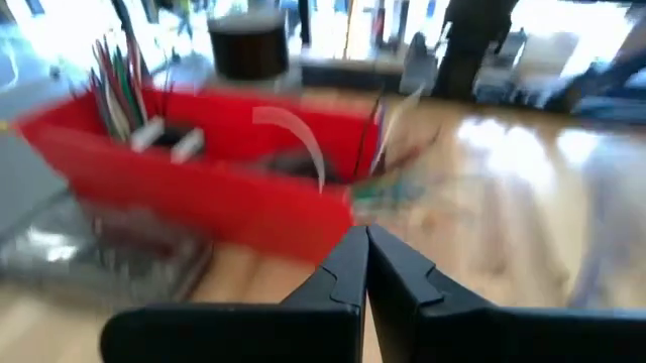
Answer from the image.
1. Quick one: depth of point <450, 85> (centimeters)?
47.8 centimeters.
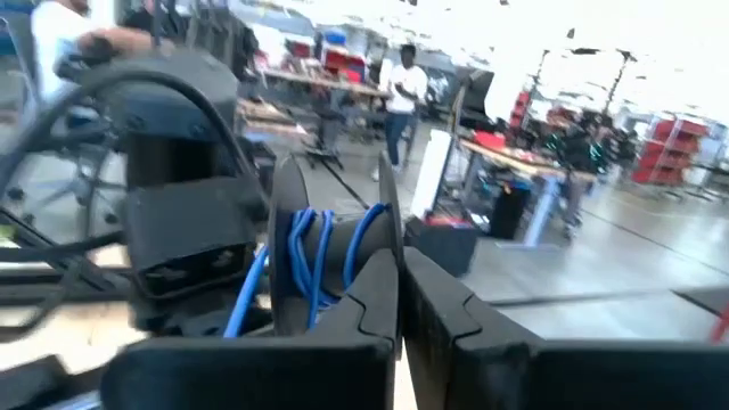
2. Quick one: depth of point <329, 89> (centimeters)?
436.7 centimeters.
